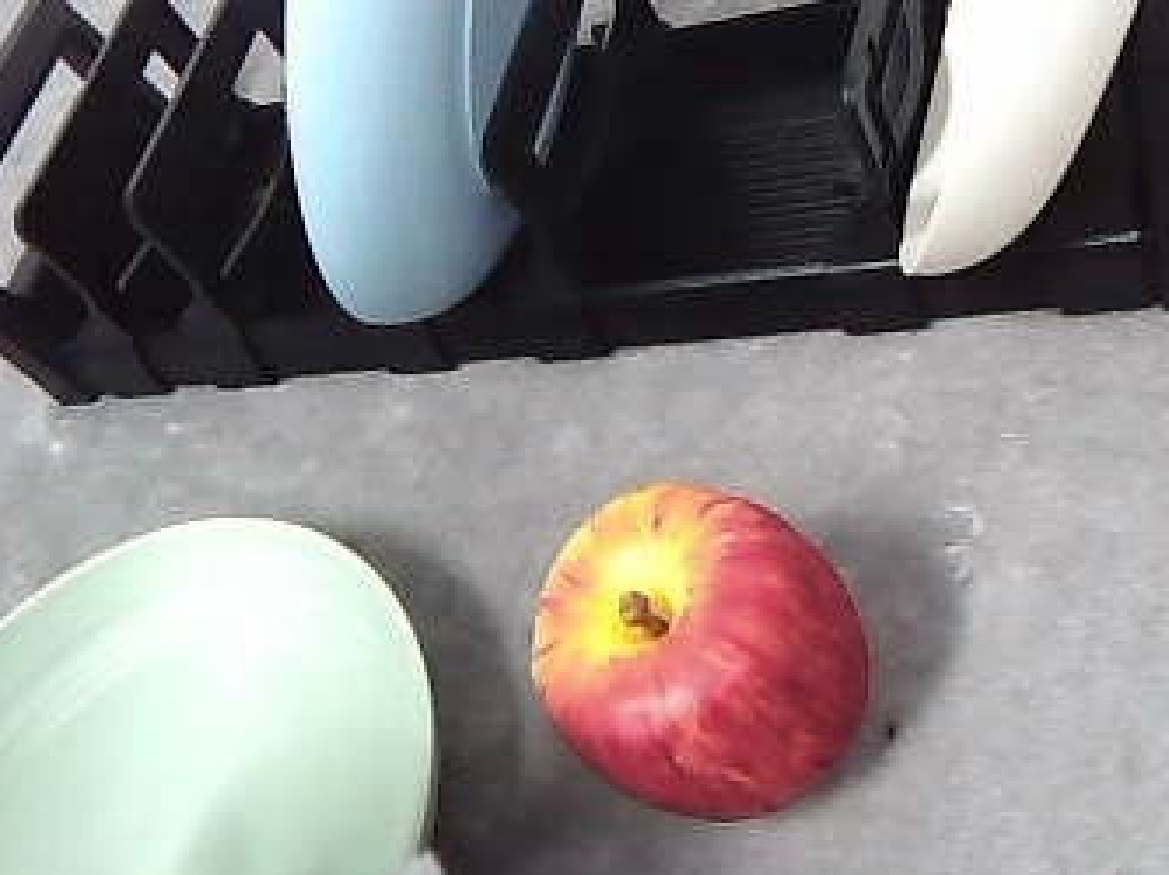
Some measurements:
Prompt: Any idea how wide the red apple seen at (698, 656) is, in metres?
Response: 0.076

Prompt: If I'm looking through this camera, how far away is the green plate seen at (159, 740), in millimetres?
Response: 454

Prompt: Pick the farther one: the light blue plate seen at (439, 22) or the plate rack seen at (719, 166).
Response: plate rack

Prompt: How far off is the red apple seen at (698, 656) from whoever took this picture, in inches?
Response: 12.5

